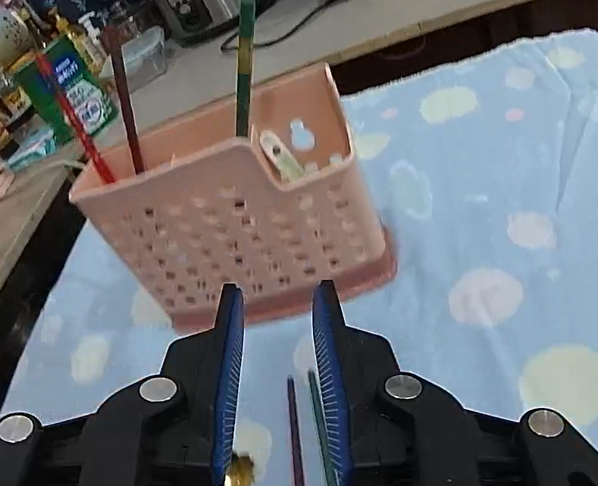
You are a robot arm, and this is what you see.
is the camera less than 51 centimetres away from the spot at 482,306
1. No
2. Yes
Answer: 2.
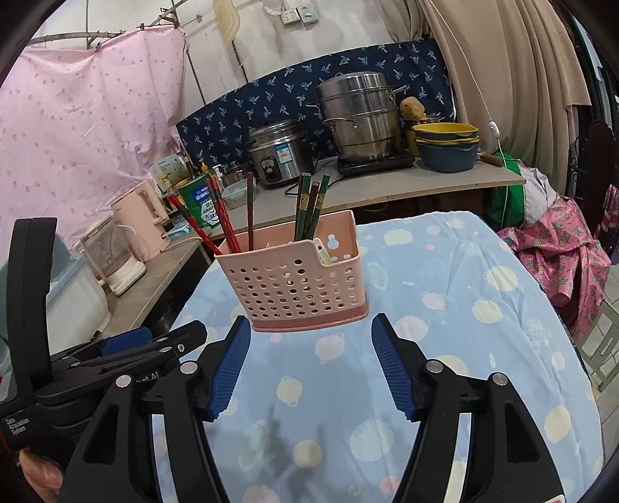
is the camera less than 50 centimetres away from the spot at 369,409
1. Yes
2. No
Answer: 1.
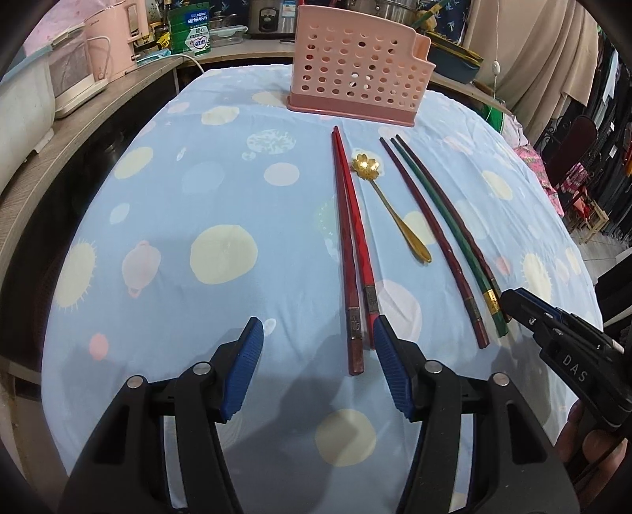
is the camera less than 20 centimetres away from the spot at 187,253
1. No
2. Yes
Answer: 2.
